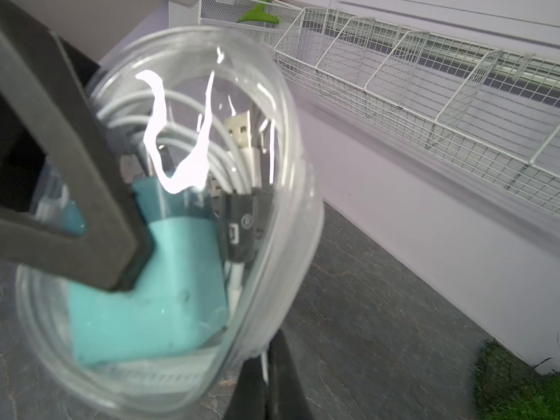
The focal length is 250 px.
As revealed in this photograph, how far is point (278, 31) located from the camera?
1.943 ft

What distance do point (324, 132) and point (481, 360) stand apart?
54.0cm

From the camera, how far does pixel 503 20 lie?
0.383m

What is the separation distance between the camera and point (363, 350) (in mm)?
425

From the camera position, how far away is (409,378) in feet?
1.345

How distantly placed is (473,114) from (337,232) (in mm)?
330

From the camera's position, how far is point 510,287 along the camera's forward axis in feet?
1.560

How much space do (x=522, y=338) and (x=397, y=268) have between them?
21.3 cm

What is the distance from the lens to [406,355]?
1.437ft

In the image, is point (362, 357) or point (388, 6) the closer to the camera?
point (362, 357)

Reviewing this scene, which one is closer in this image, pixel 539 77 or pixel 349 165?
pixel 539 77

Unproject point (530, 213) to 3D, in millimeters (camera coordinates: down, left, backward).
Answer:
(6, -405, -437)

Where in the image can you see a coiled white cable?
(136, 120)

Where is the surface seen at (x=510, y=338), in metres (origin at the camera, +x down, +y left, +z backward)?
(0.216, -0.413, -0.488)

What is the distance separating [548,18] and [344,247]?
17.83 inches

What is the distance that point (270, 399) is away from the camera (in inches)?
2.59

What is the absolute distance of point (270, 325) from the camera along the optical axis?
0.213ft

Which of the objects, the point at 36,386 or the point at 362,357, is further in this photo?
the point at 362,357

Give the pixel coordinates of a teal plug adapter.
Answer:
(152, 307)
